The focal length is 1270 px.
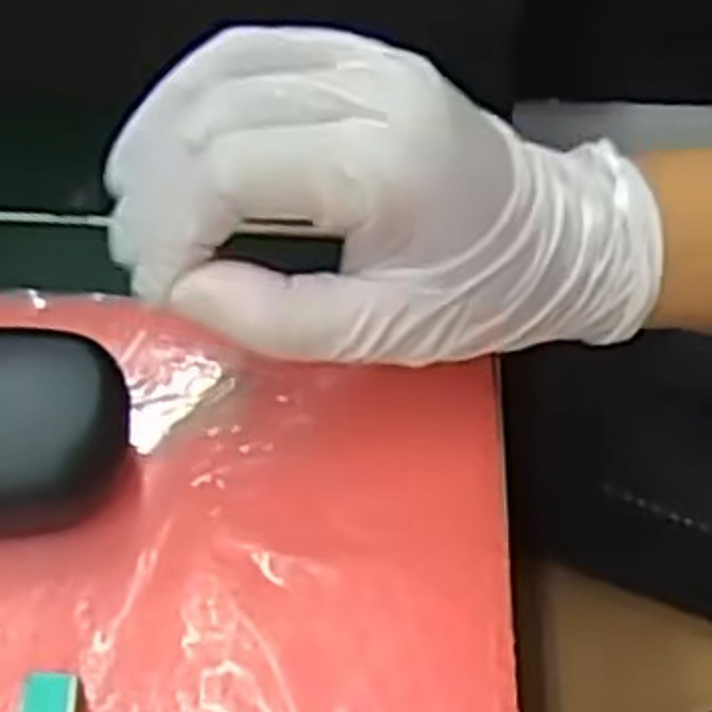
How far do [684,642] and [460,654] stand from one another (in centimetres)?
26.4

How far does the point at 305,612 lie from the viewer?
0.325 m

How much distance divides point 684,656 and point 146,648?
314 millimetres

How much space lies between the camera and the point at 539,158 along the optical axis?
33.9cm

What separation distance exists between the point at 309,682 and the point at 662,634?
0.945ft

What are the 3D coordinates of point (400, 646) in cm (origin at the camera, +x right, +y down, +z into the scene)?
(1.1, 7.5, 32.2)

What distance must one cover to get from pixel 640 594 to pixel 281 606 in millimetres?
283

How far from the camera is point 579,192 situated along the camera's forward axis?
1.118ft

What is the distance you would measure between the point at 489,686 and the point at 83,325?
0.548 ft

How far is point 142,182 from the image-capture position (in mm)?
314

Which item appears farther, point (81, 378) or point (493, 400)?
point (493, 400)

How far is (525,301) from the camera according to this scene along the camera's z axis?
324 millimetres

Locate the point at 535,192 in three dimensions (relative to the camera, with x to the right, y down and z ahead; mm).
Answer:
(45, -41, 324)

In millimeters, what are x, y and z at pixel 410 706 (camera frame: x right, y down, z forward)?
(14, 88, 311)

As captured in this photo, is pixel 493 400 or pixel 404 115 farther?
pixel 493 400

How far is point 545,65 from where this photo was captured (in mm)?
884

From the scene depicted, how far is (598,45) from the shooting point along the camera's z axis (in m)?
0.869

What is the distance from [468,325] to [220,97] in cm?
8.3

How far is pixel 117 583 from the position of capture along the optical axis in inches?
12.81

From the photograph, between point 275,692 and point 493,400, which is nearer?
point 275,692

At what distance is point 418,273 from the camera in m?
0.308
